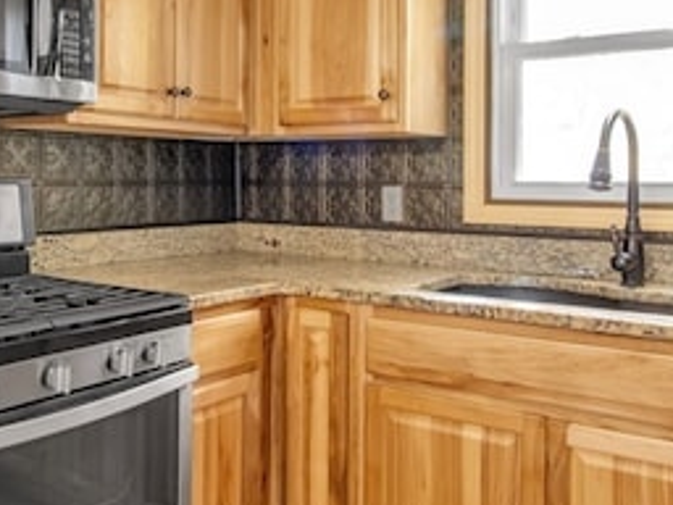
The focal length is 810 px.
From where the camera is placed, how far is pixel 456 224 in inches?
106

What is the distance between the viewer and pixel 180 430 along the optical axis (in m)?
1.79

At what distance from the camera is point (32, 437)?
1.40 meters

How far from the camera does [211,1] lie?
2434 millimetres

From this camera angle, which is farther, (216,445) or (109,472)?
(216,445)

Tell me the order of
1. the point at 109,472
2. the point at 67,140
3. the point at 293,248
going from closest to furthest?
the point at 109,472 < the point at 67,140 < the point at 293,248

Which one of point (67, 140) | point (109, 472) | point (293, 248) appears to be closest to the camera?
point (109, 472)

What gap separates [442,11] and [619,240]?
895 millimetres

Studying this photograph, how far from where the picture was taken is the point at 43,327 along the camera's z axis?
1.43 metres

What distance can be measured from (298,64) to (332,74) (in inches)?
5.3

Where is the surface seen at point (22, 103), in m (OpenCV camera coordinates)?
(-0.73, -0.35, 1.78)

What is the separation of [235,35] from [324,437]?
127 centimetres

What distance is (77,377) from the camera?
4.90ft

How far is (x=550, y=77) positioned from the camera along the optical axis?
2580 millimetres

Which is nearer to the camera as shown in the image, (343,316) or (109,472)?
(109,472)

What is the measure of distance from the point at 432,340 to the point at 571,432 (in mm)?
361

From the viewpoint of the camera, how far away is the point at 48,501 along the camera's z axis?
4.86ft

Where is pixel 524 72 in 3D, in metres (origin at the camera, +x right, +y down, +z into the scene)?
(0.58, -0.57, 2.61)

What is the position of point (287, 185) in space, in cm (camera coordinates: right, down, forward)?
(-19, -25, 298)

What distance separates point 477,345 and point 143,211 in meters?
1.23

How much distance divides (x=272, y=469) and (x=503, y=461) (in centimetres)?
64

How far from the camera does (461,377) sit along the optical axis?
2.00 metres

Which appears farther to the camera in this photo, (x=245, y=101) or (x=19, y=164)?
(x=245, y=101)
